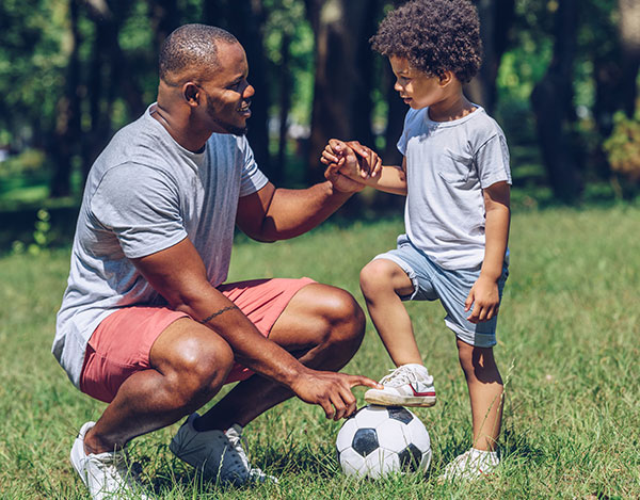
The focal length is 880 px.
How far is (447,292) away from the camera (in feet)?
12.3

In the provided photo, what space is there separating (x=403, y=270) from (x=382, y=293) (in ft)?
0.46

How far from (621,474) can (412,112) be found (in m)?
1.79

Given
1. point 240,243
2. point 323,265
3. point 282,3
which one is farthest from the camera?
point 282,3

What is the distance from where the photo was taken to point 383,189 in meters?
4.01

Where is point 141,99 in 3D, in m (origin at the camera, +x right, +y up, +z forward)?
(-3.76, 3.17, 18.45)

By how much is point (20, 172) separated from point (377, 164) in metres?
52.0

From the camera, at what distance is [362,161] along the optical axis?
158 inches

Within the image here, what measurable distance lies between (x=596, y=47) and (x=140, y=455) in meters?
25.6

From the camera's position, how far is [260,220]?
171 inches

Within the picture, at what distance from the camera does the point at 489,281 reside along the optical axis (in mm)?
3559

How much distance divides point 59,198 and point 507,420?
24.3m

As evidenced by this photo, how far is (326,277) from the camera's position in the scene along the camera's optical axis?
8602mm

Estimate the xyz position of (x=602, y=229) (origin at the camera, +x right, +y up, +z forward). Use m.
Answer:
(3.38, 0.24, 10.49)

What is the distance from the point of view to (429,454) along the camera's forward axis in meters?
3.62

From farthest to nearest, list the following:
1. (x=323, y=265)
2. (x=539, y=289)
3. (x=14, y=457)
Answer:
(x=323, y=265), (x=539, y=289), (x=14, y=457)

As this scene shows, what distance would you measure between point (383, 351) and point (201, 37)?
2.94 meters

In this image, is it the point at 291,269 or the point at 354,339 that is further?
the point at 291,269

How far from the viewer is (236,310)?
11.4ft

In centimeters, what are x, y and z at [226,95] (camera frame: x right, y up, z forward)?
(-39, 64, 363)

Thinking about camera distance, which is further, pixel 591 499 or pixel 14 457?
pixel 14 457

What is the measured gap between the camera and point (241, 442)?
3.94 metres

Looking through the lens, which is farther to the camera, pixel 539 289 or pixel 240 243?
pixel 240 243
